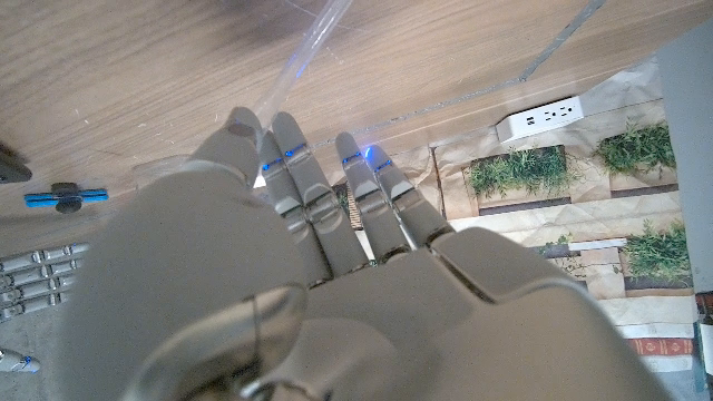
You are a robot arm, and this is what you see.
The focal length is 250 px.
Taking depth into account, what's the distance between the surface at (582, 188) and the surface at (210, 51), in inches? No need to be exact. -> 29 in
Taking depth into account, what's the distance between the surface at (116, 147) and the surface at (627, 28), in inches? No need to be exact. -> 23 in
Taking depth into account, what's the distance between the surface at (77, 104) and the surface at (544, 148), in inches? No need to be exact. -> 30 in
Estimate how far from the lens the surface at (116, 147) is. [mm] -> 261 mm
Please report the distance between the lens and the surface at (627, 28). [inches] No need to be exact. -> 11 in
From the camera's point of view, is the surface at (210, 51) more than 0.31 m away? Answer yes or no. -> No
